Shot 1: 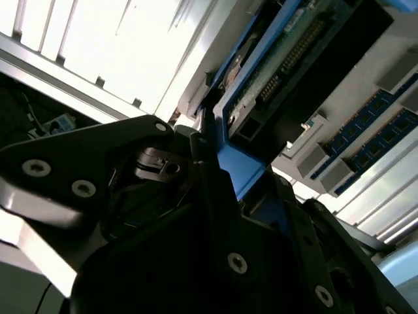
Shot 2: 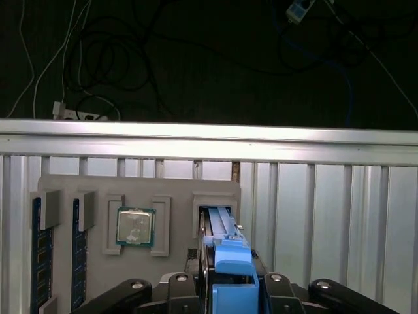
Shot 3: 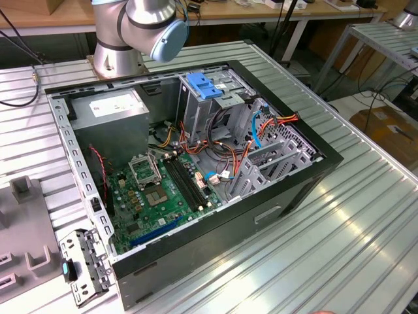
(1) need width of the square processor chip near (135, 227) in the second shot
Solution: 3.6cm.
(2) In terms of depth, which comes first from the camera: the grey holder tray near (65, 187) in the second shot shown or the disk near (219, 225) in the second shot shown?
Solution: The disk.
